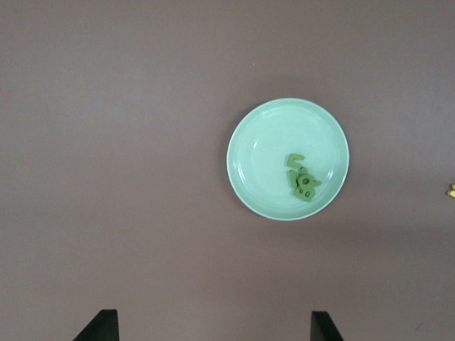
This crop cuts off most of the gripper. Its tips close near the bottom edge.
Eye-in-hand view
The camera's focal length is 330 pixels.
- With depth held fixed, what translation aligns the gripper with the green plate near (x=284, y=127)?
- 92 mm right, 160 mm up
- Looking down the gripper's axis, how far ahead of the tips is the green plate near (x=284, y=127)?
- about 397 mm
